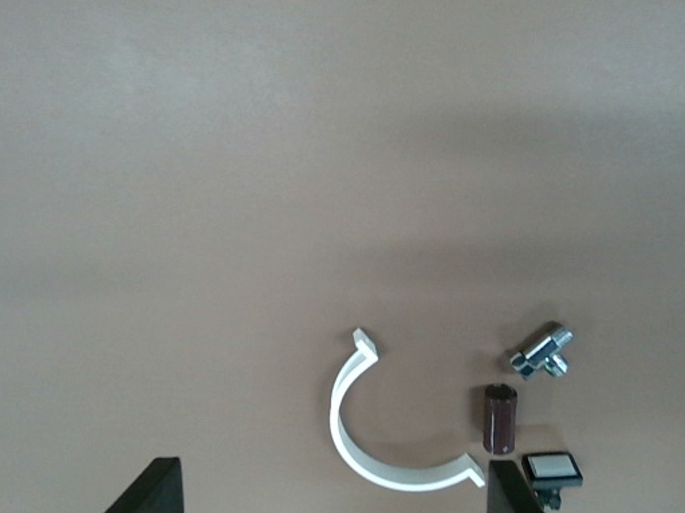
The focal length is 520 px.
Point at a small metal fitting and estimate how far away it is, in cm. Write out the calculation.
Position in the image: (540, 352)
Endpoints: (524, 377), (572, 334)
Span in pixels = √((572 - 524)² + (377 - 334)²) = 64 px
Real span ≈ 5.6 cm
Distance from the camera = focal length · real span / span in pixels = 520 · 5.6 / 64 = 45.5 cm
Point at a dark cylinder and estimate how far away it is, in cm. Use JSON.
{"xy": [502, 399], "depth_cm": 46.9}
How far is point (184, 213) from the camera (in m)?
0.43
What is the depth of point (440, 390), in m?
0.49
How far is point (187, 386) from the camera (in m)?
0.49
